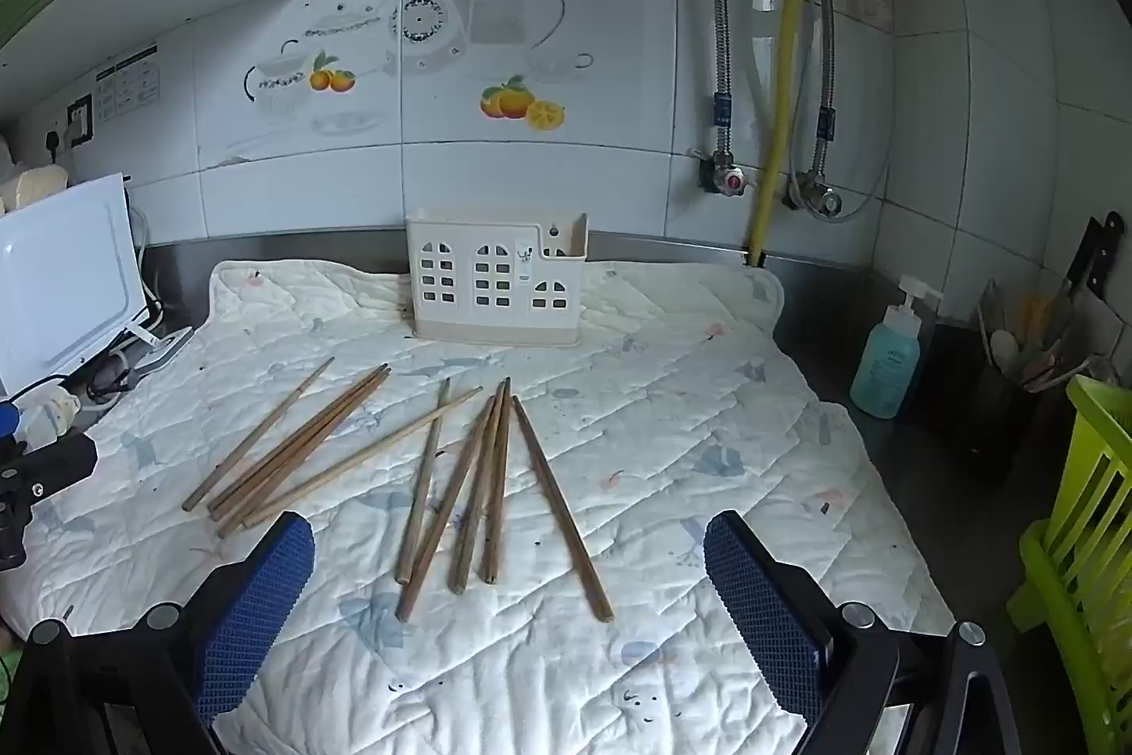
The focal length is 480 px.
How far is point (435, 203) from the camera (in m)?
0.57
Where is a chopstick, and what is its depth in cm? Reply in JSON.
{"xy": [599, 602], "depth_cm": 25.0}
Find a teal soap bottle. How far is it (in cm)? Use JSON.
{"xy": [890, 354], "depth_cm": 39.6}
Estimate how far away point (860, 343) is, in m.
0.54
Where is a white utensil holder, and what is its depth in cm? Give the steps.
Pixel: (490, 277)
Edges: (411, 277), (581, 279)
Span in the image = sqrt((581 - 411)^2 + (279 - 277)^2) = 170 px
Actual span: about 18.5 cm
Distance = focal length * actual span / span in the image = 480 * 18.5 / 170 = 52.2 cm
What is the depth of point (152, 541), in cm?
26.5
